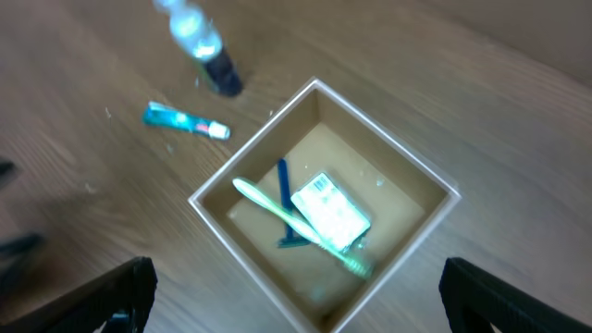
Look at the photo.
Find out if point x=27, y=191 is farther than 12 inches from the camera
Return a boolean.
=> true
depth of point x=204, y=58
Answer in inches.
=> 14
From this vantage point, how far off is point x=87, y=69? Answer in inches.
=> 20
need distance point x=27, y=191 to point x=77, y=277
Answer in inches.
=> 7
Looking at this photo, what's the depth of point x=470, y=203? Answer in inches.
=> 14
